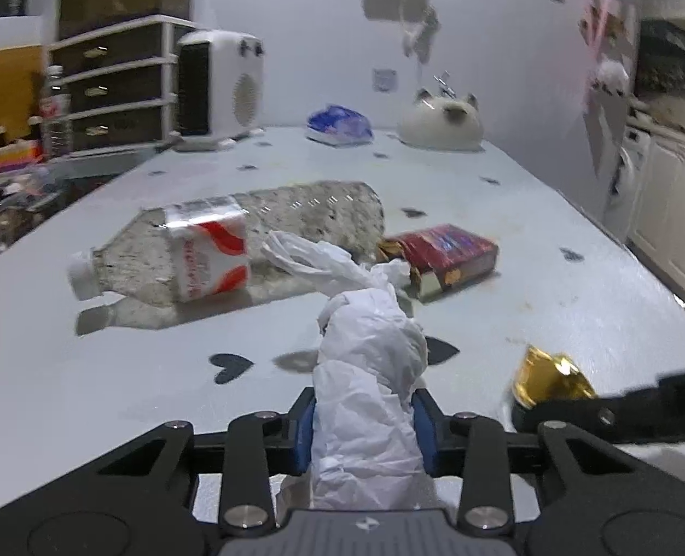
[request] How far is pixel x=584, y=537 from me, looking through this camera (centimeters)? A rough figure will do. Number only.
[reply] 5
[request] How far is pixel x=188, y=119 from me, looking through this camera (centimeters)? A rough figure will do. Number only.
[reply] 68
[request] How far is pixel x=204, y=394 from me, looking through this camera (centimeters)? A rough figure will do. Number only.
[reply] 19
